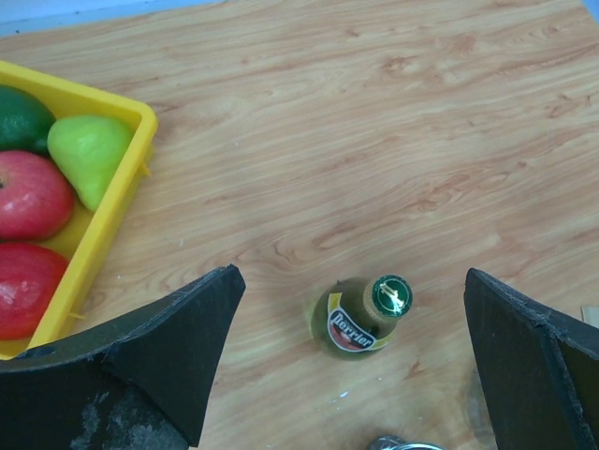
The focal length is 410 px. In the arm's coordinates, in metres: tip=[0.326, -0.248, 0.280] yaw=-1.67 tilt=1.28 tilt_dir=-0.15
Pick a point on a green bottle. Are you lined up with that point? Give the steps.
Green bottle: at (351, 333)
Where the gripper would land if it went straight down: (304, 348)
Offset right in the picture ≈ 0.026 m
Offset up in the picture ≈ -0.001 m
Picture right, in the arm's axes = (cos(yaw), sin(yaw)) = (cos(-1.67), sin(-1.67)) = (-0.099, -0.995)
Picture up, in the arm's axes = (-sin(yaw), cos(yaw)) = (0.995, -0.099)
Move = offset right × picture right + offset up × picture up = 0.026 × (-0.099, -0.995) + (-0.001) × (0.995, -0.099) = (-0.004, -0.026) m
Goal = tip + move = (0.326, -0.248) + (-0.004, -0.026) = (0.322, -0.274) m
Length of the move = √((-0.004)² + (-0.026)²) = 0.026 m
Lined up (within 0.02 m)? 0.026 ≥ 0.02, so no
